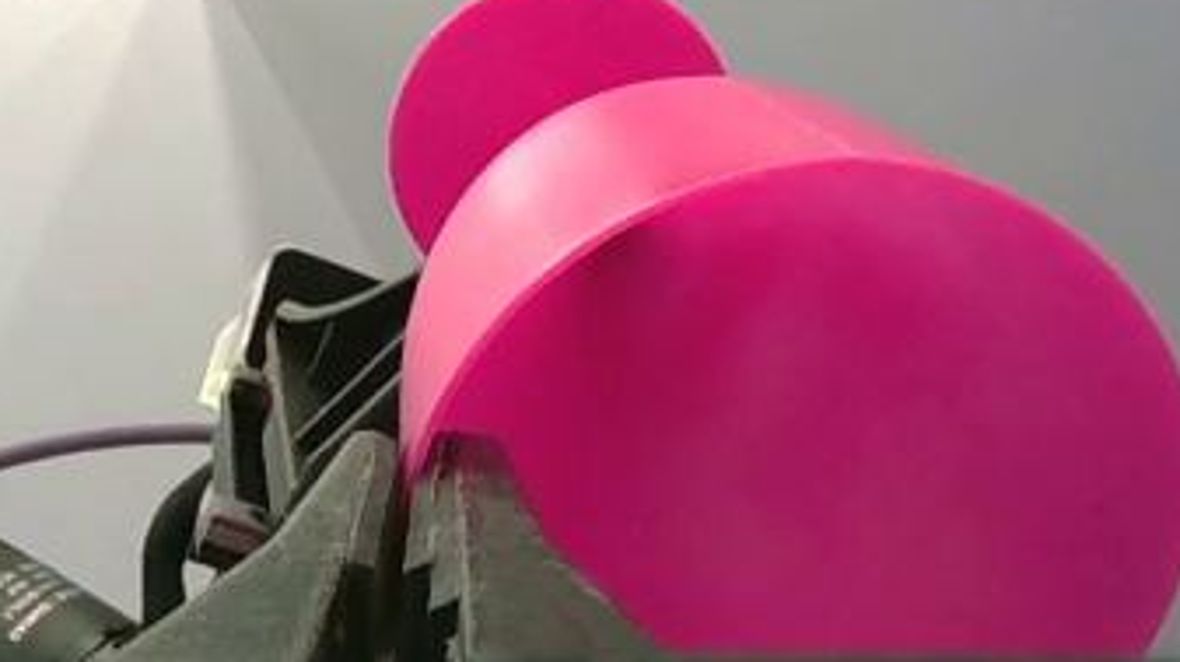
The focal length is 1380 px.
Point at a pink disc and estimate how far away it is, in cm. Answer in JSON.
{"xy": [803, 380], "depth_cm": 17.1}
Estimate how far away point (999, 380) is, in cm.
15.5
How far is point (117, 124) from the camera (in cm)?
109.3
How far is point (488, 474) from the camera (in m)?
0.124
